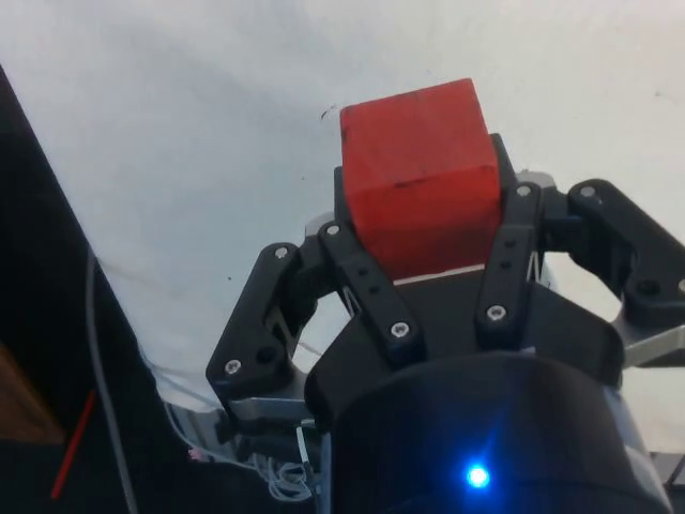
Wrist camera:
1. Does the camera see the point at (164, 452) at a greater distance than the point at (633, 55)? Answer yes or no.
yes
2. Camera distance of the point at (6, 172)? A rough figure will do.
about 117 centimeters
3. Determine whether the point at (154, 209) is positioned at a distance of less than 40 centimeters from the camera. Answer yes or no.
no
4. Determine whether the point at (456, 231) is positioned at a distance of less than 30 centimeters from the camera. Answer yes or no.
yes
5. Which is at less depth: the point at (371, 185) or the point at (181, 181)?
the point at (371, 185)
